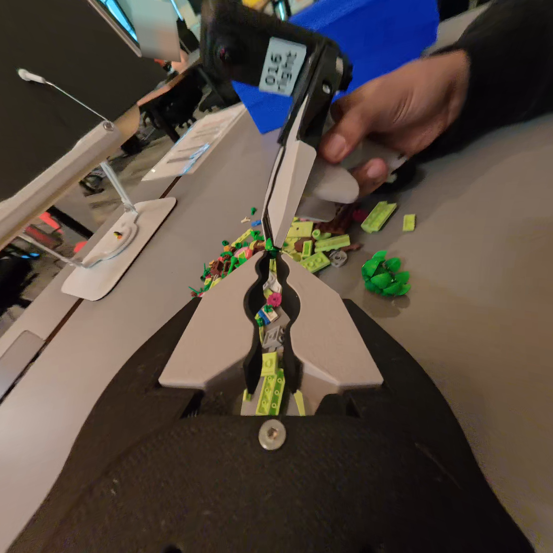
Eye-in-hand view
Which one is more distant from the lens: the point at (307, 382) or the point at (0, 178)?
The point at (0, 178).
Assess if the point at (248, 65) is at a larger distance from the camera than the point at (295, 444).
Yep.
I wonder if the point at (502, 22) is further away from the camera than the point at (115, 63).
Nope.
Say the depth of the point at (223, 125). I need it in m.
Approximately 0.584 m.
